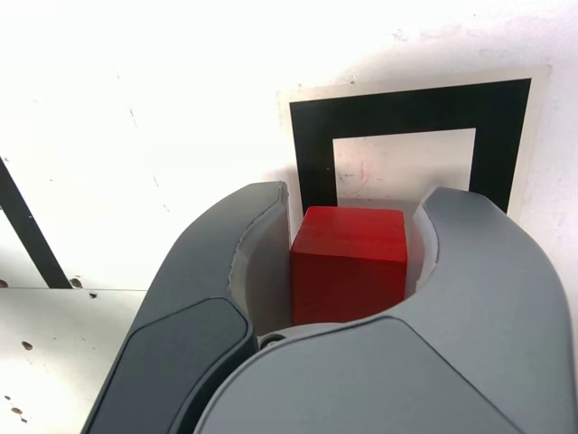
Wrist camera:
Question: Depth to the spot at x=422, y=60, please. Use meters. Format: JSON
Answer: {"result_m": 0.141}

Question: What's the distance to the spot at x=129, y=308 from the camera position in meters? Format: JSON
Answer: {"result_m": 0.244}

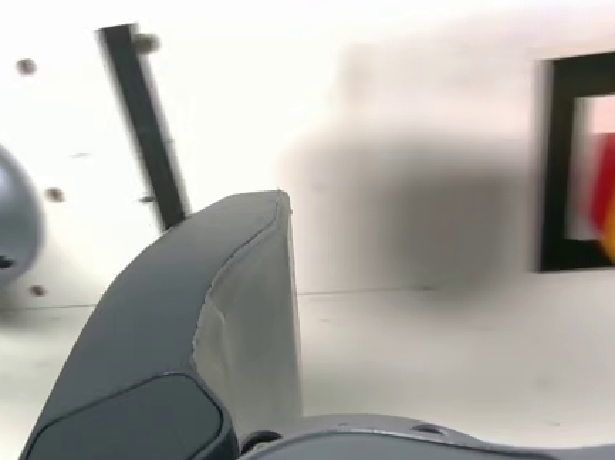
Question: Depth to the spot at x=291, y=74, please. Use meters. Format: JSON
Answer: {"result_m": 0.250}

Question: What's the distance to the spot at x=544, y=37 from the camera position in meters? Format: JSON
Answer: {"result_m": 0.233}

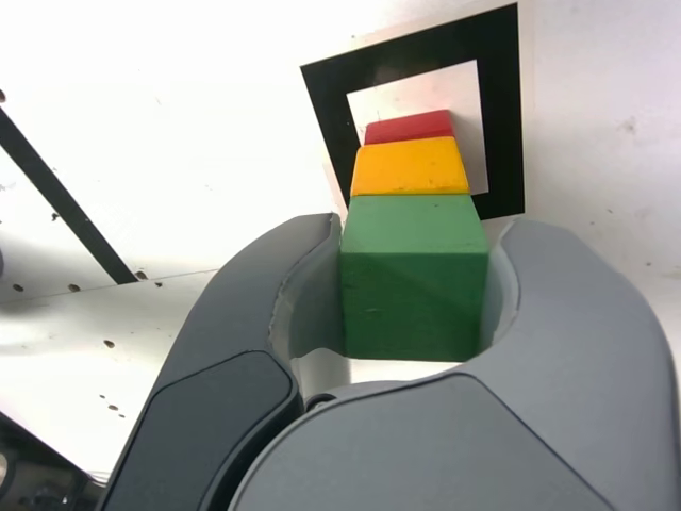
Question: Depth to the square at pixel x=497, y=117, please. Use meters. Format: JSON
Answer: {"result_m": 0.200}

Question: What's the distance to the spot at x=226, y=183 from the camera position in meters? Format: JSON
Answer: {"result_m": 0.243}

